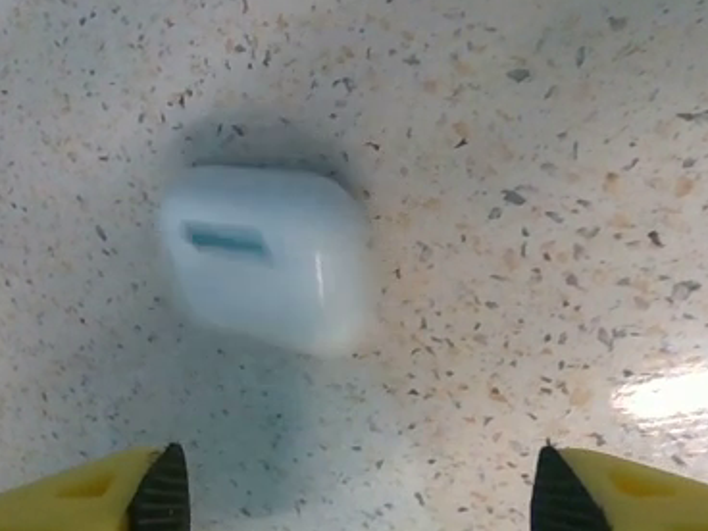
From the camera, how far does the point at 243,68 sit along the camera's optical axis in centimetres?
18.2

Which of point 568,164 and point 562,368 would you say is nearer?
point 568,164

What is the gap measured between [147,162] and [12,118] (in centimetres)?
5.7

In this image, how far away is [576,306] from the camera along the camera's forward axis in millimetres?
165

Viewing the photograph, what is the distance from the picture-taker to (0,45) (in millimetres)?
222

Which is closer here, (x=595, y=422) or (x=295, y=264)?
(x=595, y=422)

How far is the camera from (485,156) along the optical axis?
16.0cm

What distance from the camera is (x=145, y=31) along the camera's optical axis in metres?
0.192

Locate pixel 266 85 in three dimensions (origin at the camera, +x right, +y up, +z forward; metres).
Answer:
(-0.021, 0.044, 0.180)

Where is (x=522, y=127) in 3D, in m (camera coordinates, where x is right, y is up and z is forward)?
(0.035, 0.028, 0.153)

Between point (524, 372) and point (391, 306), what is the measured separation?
0.117 feet

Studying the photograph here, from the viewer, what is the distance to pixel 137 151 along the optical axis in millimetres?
212

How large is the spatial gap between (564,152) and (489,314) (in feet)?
0.144

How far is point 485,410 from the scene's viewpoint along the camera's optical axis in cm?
18.9

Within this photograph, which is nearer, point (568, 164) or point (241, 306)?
point (568, 164)

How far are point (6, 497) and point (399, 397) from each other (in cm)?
13.3

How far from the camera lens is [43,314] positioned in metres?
0.272

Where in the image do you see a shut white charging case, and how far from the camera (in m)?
(266, 260), 0.205 m
